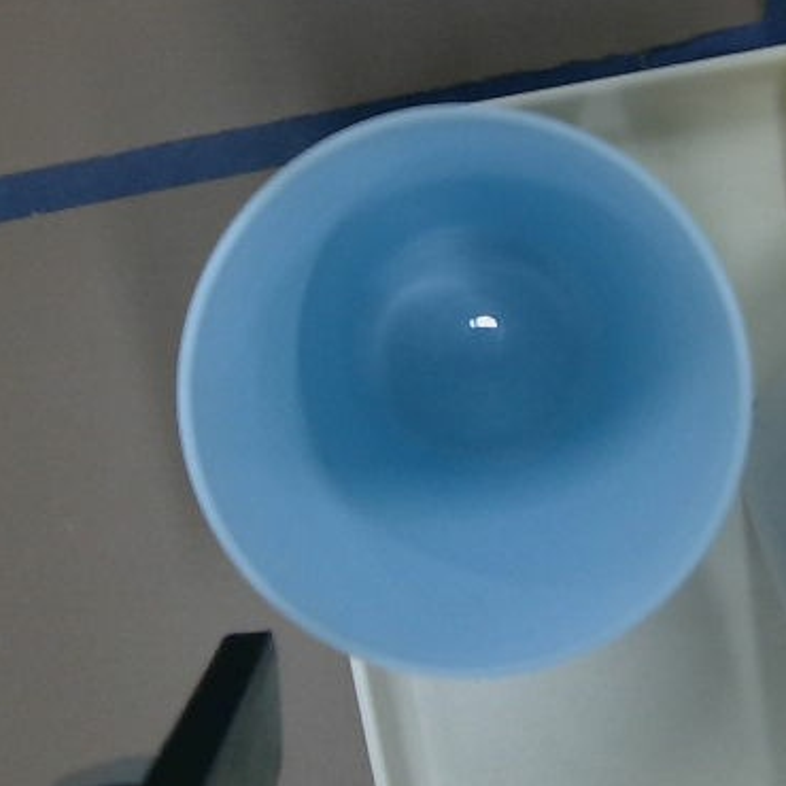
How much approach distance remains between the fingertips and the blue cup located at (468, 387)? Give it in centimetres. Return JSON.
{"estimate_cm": 5.0}
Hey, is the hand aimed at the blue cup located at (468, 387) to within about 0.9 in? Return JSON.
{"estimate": false}
